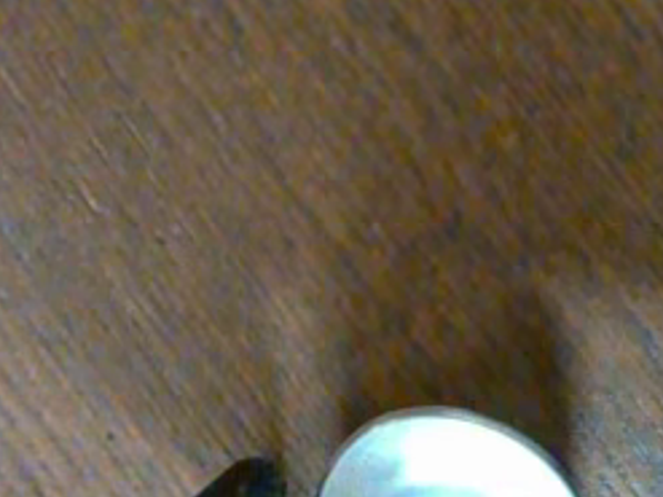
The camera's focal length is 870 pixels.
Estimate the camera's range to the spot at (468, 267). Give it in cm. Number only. 9.5
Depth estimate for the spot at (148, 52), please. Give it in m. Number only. 0.097
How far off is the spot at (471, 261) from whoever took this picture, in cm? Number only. 9.5
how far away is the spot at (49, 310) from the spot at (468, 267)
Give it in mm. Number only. 47
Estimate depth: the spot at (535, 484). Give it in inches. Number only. 3.5
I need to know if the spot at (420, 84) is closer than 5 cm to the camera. No
